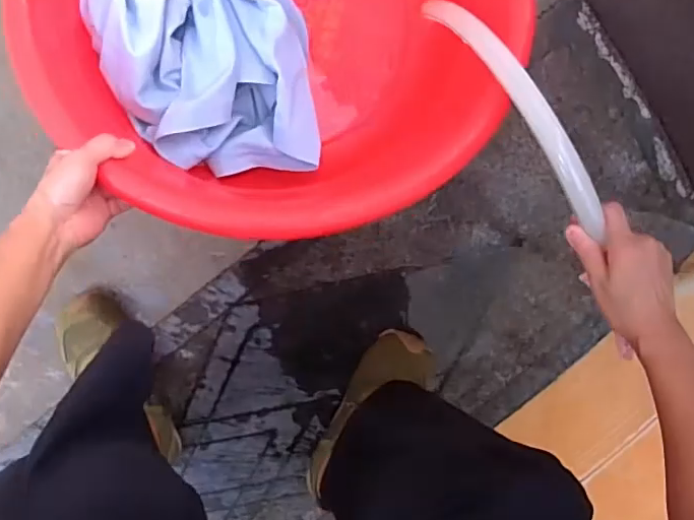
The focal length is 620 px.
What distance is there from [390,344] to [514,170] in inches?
10.06

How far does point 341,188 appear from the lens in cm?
57.3

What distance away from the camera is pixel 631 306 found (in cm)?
46.3

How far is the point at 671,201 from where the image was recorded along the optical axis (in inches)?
30.65

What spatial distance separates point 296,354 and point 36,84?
1.430 feet

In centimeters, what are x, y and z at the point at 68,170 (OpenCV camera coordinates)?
(-21.3, -7.0, 44.3)

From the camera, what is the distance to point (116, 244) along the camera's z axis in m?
0.695

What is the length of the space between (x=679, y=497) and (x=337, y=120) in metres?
0.490

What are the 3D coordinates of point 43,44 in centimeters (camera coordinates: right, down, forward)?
(-27.2, -19.8, 49.3)

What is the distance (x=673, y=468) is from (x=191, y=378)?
553 millimetres

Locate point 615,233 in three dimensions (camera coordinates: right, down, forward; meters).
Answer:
(0.222, -0.020, 0.479)

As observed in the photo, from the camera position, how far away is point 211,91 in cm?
55.7

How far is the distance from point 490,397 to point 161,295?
444 millimetres

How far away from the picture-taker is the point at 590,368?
0.833m

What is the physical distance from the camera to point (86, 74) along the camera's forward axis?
0.544 m

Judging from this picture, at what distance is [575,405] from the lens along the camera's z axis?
2.712 ft

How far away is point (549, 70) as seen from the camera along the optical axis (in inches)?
27.62

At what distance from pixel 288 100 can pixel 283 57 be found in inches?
1.67
